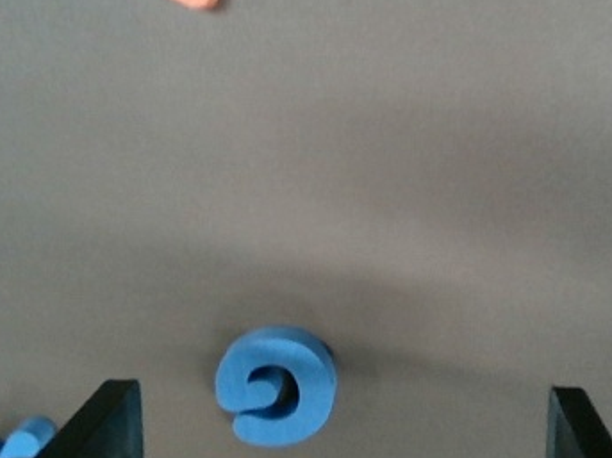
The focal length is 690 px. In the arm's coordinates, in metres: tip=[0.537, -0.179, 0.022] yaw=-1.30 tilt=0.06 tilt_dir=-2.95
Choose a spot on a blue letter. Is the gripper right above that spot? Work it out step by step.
Blue letter: pixel (273, 382)
Spot straight below the gripper: (352, 365)
Offset right in the picture ≈ -0.021 m
Offset up in the picture ≈ -0.002 m
Picture right, in the arm's axes = (cos(yaw), sin(yaw)) = (cos(-1.30), sin(-1.30)) = (0.267, -0.964)
Picture up, in the arm's axes = (-sin(yaw), cos(yaw)) = (0.964, 0.267)
Move = offset right * picture right + offset up * picture up = -0.021 * (0.267, -0.964) + (-0.002) * (0.964, 0.267) = (-0.008, 0.020) m
Goal = tip + move = (0.537, -0.179) + (-0.008, 0.020) = (0.529, -0.159) m
Distance to move = sqrt((-0.008)^2 + 0.020^2) = 0.022 m
Lined up (within 0.02 m)? 0.022 >= 0.02, so no
